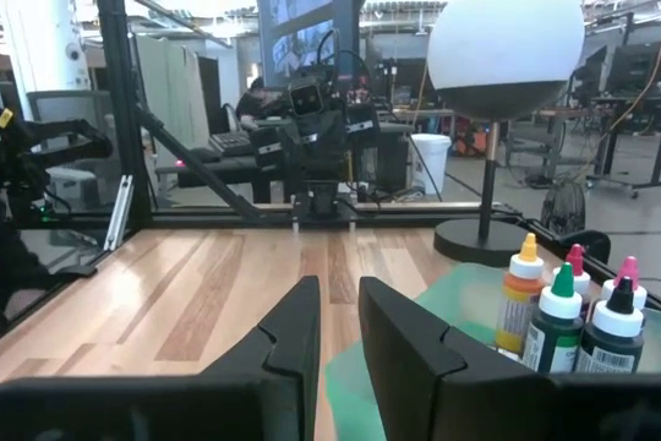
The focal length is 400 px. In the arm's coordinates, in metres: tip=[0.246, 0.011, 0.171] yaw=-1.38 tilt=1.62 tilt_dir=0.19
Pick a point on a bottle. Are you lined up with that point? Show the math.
Bottle: pixel (611, 342)
Spot straight below the gripper: below the picture
Gap right in the picture ~ 0.215 m
Gap up in the picture ~ 0.143 m
Picture right, in the arm's axes = (cos(yaw), sin(yaw)) = (cos(-1.38), sin(-1.38)) = (0.190, -0.982)
Picture up, in the arm's axes = (-sin(yaw), cos(yaw)) = (0.982, 0.190)
Move = gap right * picture right + gap up * picture up = 0.215 * (0.190, -0.982) + 0.143 * (0.982, 0.190) = (0.181, -0.184) m
New position = tip + move = (0.246, 0.011) + (0.181, -0.184) = (0.427, -0.173) m
Length of the move = sqrt(0.181**2 + (-0.184)**2) = 0.258 m
Lined up (within 0.02 m)? 0.258 >= 0.02, so no
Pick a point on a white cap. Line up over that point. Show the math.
White cap: pixel (560, 306)
Spot straight below the gripper: below the picture
Gap right in the picture ~ 0.190 m
Gap up in the picture ~ 0.168 m
Picture right, in the arm's axes = (cos(yaw), sin(yaw)) = (cos(-1.38), sin(-1.38)) = (0.190, -0.982)
Picture up, in the arm's axes = (-sin(yaw), cos(yaw)) = (0.982, 0.190)
Move = gap right * picture right + gap up * picture up = 0.190 * (0.190, -0.982) + 0.168 * (0.982, 0.190) = (0.201, -0.155) m
New position = tip + move = (0.246, 0.011) + (0.201, -0.155) = (0.447, -0.144) m
Length of the move = sqrt(0.201**2 + (-0.155)**2) = 0.254 m
Lined up before the move (within 0.02 m)? 0.254 >= 0.02, so no
